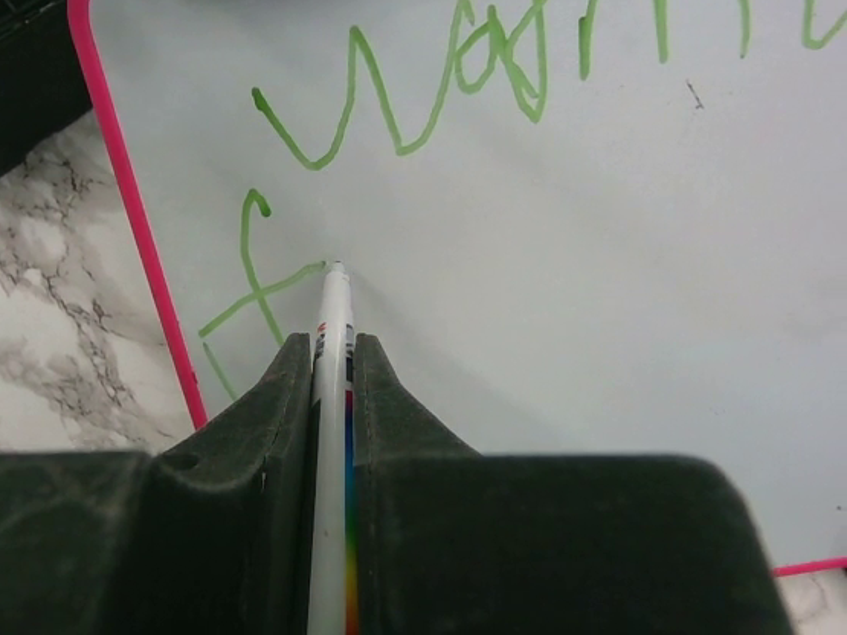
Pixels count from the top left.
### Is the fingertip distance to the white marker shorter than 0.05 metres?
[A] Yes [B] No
[B] No

